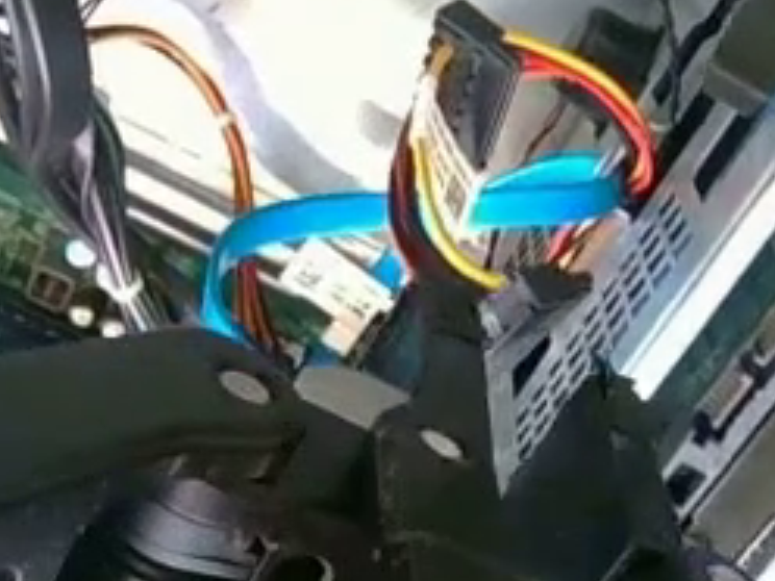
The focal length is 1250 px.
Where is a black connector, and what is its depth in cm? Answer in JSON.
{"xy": [482, 70], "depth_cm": 19.1}
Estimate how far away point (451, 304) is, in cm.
15.4
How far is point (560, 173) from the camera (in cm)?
24.2
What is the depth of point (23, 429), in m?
0.092
